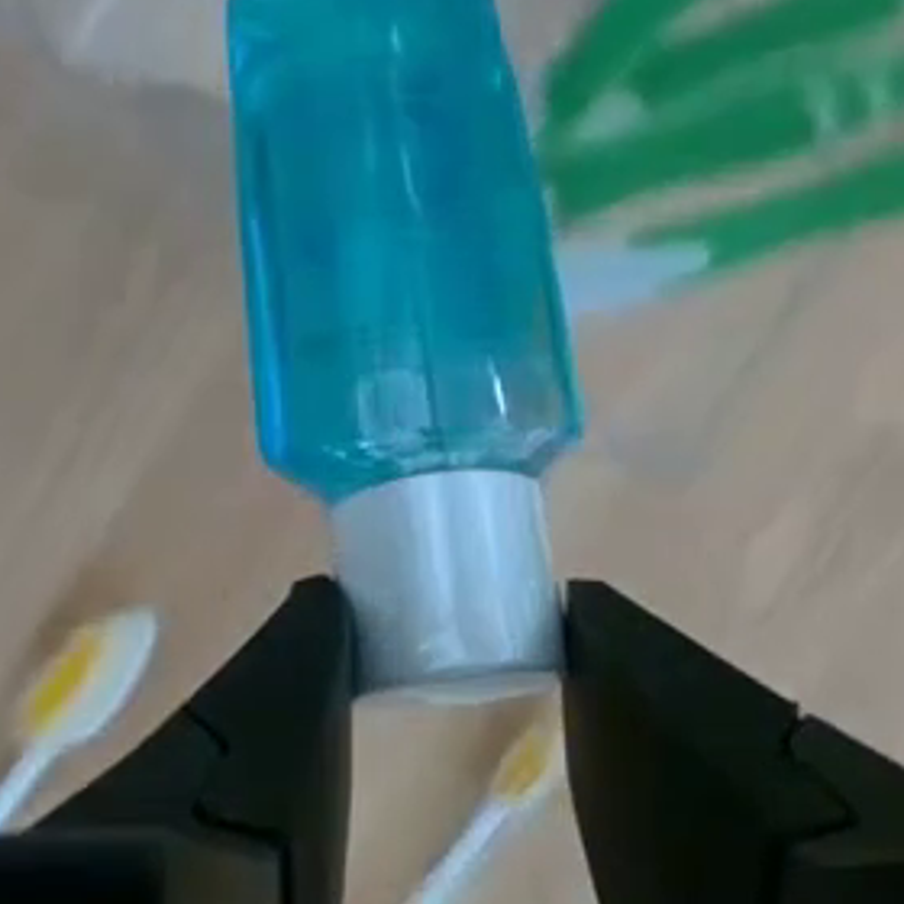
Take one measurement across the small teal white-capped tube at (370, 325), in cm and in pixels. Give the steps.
Real size ≈ 3.2 cm
Opposite edges: (250, 346), (555, 295)
Size in pixels = √((555 − 250)² + (346 − 295)²) = 309 px
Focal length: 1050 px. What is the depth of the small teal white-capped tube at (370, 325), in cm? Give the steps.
Distance = focal length × real size ÷ size in pixels = 1050 × 3.2 ÷ 309 = 10.9 cm
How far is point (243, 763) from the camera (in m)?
0.066
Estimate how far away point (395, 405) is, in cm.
9.9
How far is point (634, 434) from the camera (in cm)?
24.6
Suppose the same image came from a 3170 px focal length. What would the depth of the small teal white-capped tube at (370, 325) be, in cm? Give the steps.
Distance = focal length × real size ÷ size in pixels = 3170 × 3.2 ÷ 309 = 32.8 cm
